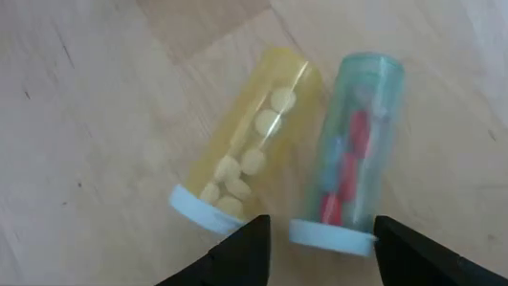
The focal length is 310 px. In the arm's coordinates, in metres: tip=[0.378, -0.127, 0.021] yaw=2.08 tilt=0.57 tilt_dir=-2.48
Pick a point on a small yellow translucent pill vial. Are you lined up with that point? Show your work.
Small yellow translucent pill vial: pixel (249, 158)
Where the gripper would land: (320, 229)
Gap right in the picture ≈ -0.025 m
Gap up in the picture ≈ 0.027 m
Picture right, in the arm's axes = (cos(yaw), sin(yaw)) = (cos(2.08), sin(2.08)) = (-0.487, 0.873)
Picture up, in the arm's axes = (-sin(yaw), cos(yaw)) = (-0.873, -0.487)
Move = gap right × picture right + gap up × picture up = -0.025 × (-0.487, 0.873) + 0.027 × (-0.873, -0.487) = (-0.011, -0.035) m
New position = tip + move = (0.378, -0.127) + (-0.011, -0.035) = (0.367, -0.162) m
Distance to move = √((-0.011)² + (-0.035)²) = 0.037 m
Lined up (within 0.02 m)? 0.037 ≥ 0.02, so no
